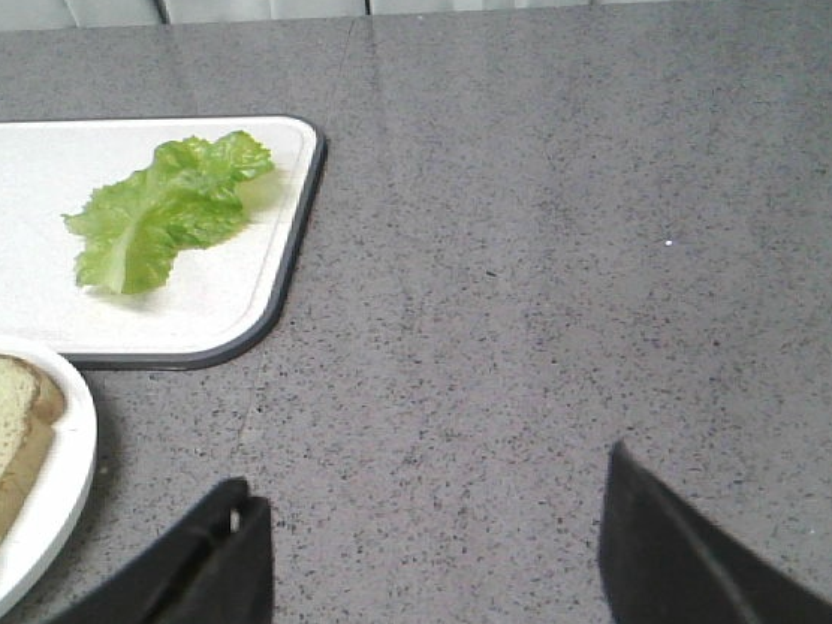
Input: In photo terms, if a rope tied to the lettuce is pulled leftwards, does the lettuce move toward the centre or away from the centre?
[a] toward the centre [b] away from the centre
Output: [b]
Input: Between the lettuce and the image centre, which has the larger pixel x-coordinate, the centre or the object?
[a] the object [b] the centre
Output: [b]
